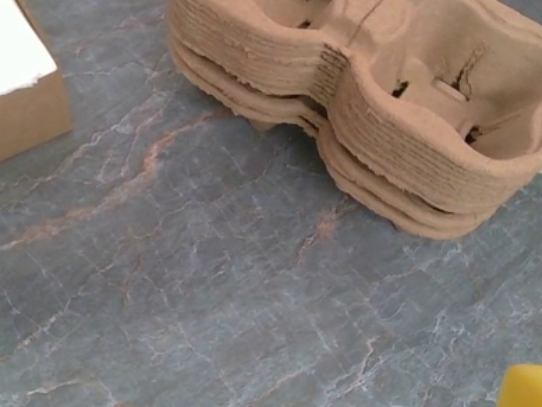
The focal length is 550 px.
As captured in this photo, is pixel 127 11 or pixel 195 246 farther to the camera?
pixel 127 11

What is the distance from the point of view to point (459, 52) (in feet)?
0.977

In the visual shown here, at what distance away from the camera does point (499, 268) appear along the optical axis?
347mm

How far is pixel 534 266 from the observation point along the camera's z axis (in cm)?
35.3

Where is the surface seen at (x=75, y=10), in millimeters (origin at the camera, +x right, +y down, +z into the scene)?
(-136, -134, 368)

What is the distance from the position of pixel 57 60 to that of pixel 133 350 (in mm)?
195

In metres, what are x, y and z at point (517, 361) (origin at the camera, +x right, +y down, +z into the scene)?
(0.140, 0.090, 0.322)

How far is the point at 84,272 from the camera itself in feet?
0.956

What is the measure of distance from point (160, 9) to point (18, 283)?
0.216 meters

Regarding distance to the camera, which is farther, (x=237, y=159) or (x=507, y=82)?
(x=237, y=159)

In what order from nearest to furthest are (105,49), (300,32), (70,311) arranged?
(300,32)
(70,311)
(105,49)

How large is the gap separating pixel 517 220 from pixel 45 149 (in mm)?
301

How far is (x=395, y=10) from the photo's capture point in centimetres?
27.1

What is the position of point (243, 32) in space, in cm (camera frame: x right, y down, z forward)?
(-1.3, -8.1, 25.7)

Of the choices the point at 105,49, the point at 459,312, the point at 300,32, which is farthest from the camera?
the point at 105,49

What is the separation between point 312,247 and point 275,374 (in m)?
0.077

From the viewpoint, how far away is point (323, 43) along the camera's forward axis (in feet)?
0.844

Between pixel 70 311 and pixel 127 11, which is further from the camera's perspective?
pixel 127 11

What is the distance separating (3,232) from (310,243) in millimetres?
173

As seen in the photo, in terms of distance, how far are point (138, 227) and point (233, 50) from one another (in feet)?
0.371

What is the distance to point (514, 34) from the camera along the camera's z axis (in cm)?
28.3

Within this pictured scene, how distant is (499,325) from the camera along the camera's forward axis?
330 millimetres

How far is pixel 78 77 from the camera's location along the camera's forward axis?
34.5cm
